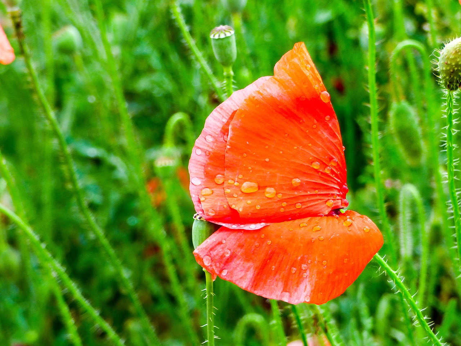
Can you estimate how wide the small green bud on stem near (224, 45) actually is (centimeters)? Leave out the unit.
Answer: 0.7
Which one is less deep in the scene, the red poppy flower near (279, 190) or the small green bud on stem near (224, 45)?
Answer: red poppy flower
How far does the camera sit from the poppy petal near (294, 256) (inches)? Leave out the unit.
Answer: 7.2
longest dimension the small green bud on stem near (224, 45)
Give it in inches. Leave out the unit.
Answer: 0.5
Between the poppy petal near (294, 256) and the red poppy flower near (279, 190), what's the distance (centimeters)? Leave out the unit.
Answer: 1.7
